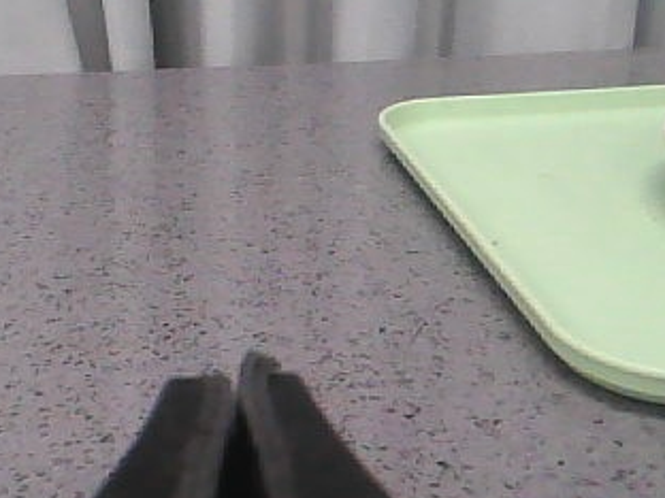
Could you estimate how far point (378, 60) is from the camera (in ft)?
2.158

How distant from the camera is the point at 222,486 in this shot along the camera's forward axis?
0.099 m

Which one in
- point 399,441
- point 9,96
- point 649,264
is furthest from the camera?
point 9,96

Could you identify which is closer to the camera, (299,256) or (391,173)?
(299,256)

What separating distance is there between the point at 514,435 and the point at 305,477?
19.8 cm

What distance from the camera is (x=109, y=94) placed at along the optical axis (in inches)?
22.68

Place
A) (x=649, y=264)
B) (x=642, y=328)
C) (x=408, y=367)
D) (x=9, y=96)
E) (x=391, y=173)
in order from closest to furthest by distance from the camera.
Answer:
(x=408, y=367)
(x=642, y=328)
(x=649, y=264)
(x=391, y=173)
(x=9, y=96)

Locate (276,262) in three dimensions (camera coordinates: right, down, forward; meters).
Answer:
(-0.020, 0.005, 0.376)

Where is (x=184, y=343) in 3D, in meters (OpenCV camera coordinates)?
(-0.046, 0.029, 0.321)

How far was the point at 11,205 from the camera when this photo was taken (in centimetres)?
42.2

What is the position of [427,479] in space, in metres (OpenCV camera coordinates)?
(0.023, 0.057, 0.264)

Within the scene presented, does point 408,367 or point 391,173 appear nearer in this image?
point 408,367

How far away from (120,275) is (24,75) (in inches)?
11.64

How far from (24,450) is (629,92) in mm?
375

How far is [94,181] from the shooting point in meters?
0.450

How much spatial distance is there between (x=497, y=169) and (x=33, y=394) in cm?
24.3

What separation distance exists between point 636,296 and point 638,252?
0.122 feet

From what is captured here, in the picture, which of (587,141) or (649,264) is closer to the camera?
(649,264)

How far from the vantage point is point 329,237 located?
398 mm

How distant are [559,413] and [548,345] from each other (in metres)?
0.037

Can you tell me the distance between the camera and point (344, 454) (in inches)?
3.90

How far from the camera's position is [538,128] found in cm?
51.6

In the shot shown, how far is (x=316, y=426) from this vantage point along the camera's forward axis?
0.344 ft
